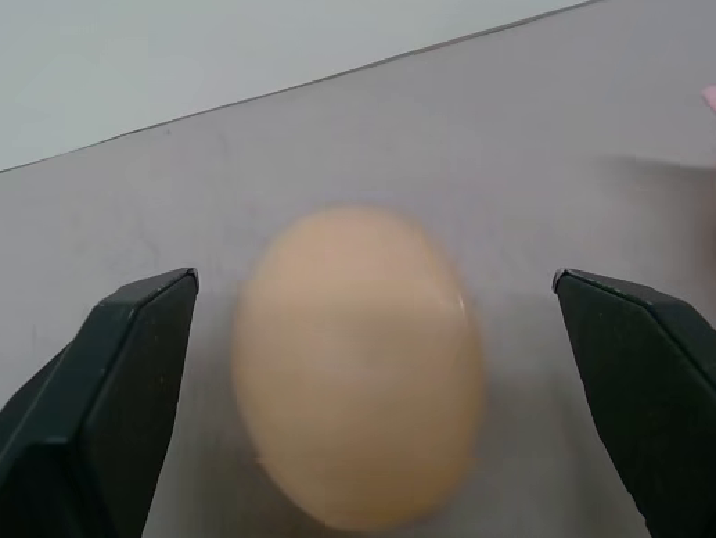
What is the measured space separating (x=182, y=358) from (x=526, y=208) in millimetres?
83

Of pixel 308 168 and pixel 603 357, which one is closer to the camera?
pixel 603 357

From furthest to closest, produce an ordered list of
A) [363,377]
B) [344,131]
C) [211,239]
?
[344,131]
[211,239]
[363,377]

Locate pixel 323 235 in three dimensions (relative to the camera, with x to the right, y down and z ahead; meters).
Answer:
(-0.006, -0.006, 0.092)

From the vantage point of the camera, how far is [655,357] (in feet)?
0.244

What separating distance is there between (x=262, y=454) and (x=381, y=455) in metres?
0.017

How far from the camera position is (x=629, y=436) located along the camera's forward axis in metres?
0.079

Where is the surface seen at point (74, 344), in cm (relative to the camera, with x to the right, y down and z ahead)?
(-3.6, 1.0, 6.7)

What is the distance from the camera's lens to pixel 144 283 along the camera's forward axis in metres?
0.092

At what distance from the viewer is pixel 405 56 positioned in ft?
0.516

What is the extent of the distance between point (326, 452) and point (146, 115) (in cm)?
10.5

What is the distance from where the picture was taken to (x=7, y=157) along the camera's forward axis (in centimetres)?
12.7

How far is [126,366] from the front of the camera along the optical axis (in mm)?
68

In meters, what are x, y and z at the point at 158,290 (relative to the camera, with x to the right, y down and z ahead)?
(-0.031, 0.003, 0.084)

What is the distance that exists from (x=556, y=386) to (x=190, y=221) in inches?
3.23

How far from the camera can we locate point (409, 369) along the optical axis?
0.258ft

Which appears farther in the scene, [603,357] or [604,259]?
[604,259]

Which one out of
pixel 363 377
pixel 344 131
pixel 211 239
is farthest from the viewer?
pixel 344 131

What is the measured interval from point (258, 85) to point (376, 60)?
35 millimetres

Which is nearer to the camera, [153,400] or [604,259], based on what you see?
[153,400]

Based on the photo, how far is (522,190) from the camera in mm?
131

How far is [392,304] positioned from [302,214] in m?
0.046

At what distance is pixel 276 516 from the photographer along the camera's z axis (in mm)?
82
